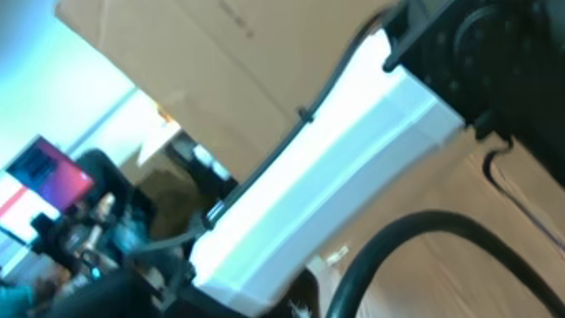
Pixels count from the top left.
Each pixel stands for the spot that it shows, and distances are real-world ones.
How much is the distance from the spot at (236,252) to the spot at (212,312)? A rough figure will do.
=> 4 cm
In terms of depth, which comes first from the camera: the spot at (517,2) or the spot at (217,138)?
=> the spot at (517,2)
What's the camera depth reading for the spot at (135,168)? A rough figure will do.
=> 363 cm
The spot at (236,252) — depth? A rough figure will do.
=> 32 cm
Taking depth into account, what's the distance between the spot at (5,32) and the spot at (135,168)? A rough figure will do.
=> 121 cm
